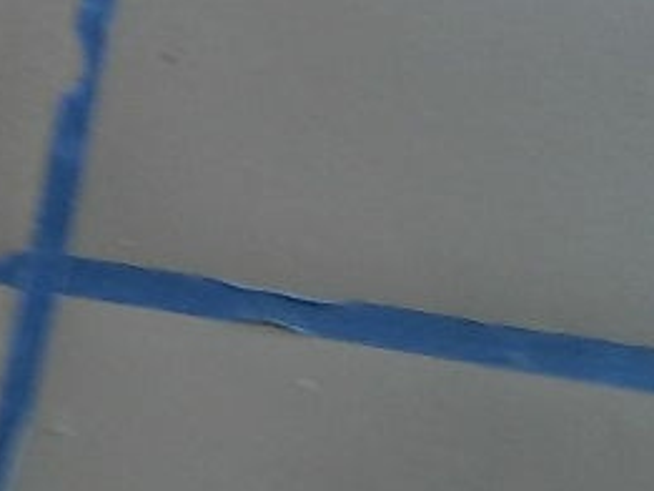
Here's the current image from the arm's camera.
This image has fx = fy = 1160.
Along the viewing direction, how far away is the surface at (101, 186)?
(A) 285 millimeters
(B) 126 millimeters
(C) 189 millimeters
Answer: (A) 285 millimeters
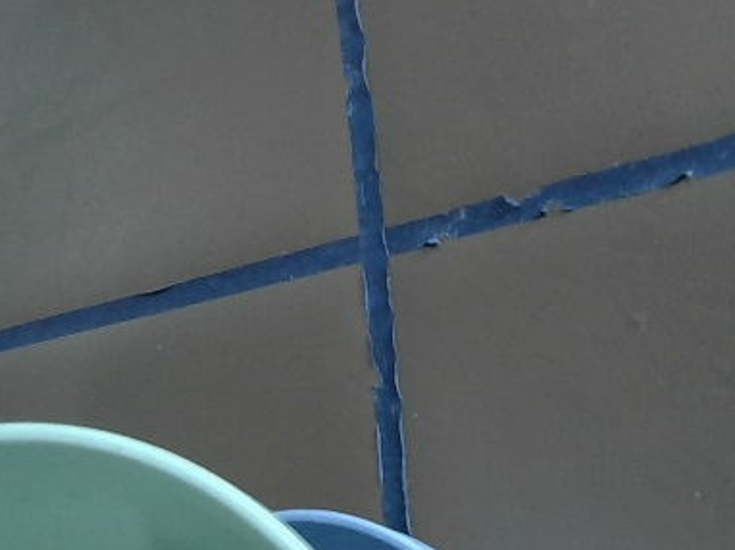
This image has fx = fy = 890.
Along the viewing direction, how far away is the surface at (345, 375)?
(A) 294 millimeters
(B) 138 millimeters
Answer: (A) 294 millimeters
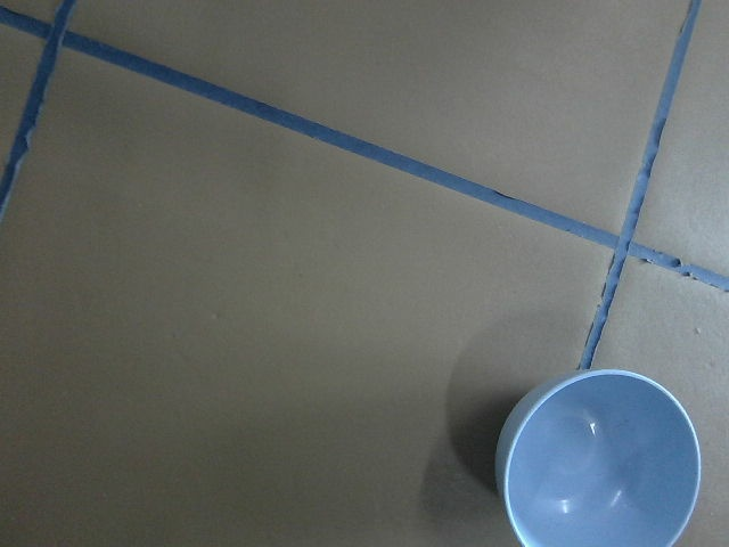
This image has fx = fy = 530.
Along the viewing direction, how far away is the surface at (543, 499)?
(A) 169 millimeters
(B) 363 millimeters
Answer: (B) 363 millimeters
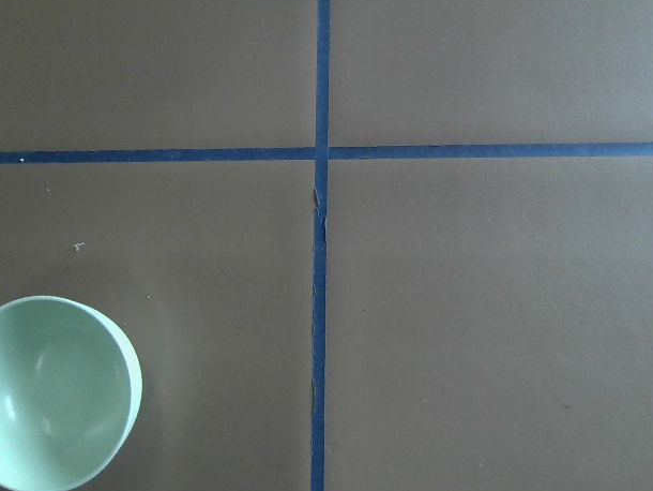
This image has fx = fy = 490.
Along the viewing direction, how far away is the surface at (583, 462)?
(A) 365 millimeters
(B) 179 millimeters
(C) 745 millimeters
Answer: (A) 365 millimeters
